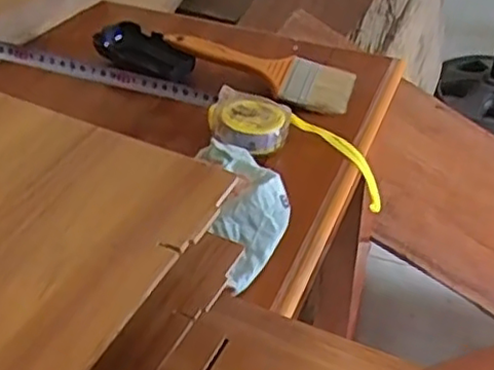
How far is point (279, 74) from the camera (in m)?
0.641
